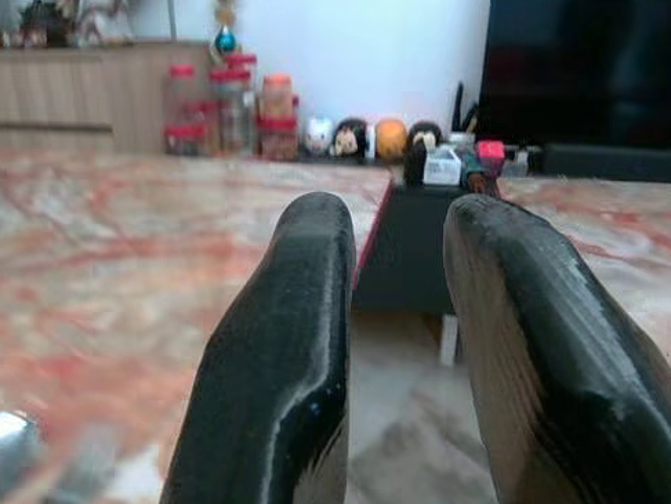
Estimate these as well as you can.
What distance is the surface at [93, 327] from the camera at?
roughly 43.1 cm
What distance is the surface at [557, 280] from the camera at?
roughly 6.6 cm
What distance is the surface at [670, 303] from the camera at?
roughly 50.0 cm
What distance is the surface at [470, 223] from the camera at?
roughly 8.7 cm
